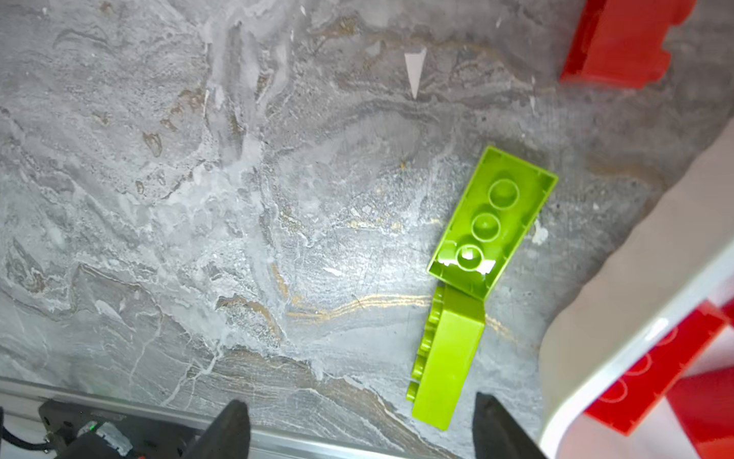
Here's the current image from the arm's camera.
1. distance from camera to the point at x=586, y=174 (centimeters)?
roughly 15.2 cm
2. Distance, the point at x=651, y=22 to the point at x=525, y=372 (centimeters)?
roughly 15.6 cm
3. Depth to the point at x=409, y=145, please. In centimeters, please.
roughly 16.9 cm
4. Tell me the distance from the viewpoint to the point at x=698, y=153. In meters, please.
roughly 0.139 m
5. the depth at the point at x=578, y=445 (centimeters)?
roughly 16.1 cm
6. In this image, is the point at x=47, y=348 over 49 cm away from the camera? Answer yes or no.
no
